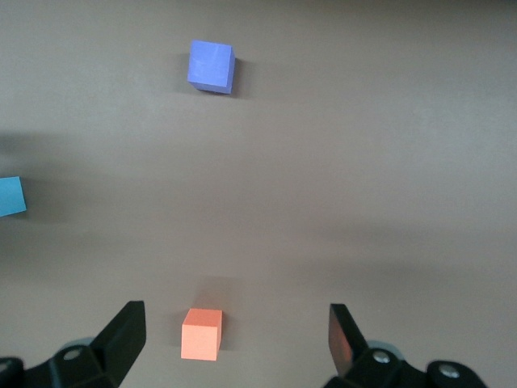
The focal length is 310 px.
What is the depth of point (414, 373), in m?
0.103
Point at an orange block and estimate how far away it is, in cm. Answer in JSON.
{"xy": [202, 333], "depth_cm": 52.5}
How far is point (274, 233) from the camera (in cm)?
55.3
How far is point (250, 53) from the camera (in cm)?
50.9
